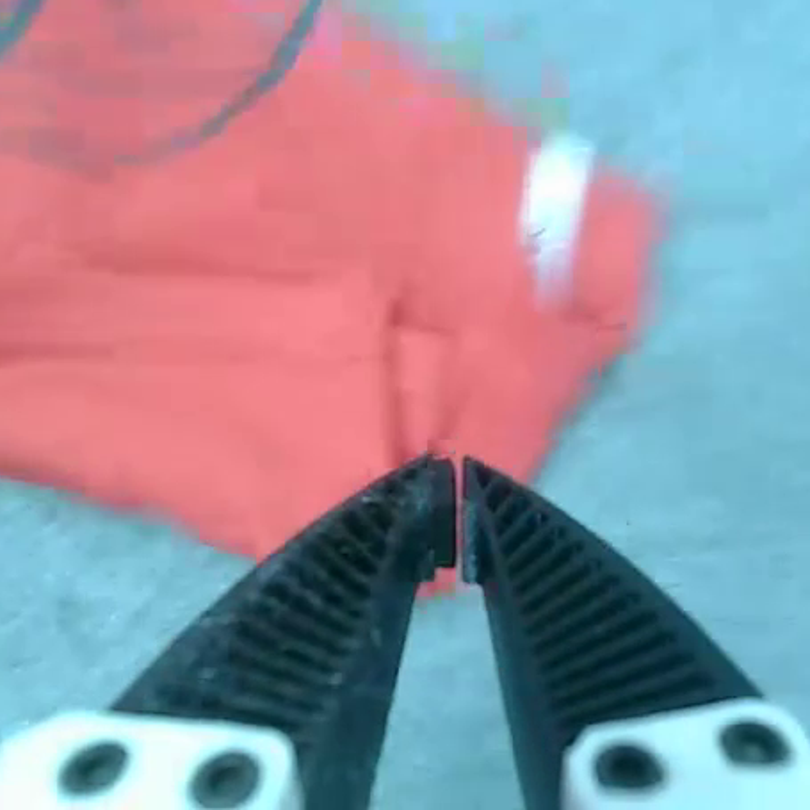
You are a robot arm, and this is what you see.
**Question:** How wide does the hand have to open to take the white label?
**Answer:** Around 18mm

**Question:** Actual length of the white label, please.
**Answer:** Around 42mm

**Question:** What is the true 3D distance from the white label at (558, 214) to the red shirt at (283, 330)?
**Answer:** Around 83mm

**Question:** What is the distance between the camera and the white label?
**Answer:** Around 231mm

